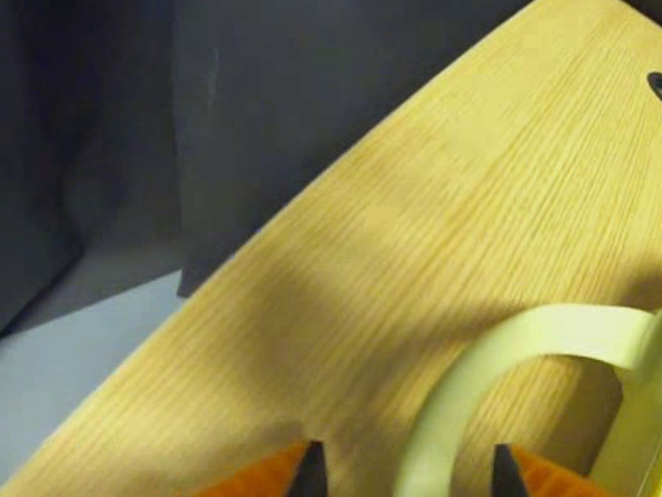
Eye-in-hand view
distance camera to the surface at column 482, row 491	169 mm
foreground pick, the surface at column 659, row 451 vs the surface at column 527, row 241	The surface at column 659, row 451
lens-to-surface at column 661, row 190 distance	284 mm
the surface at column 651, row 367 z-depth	174 mm
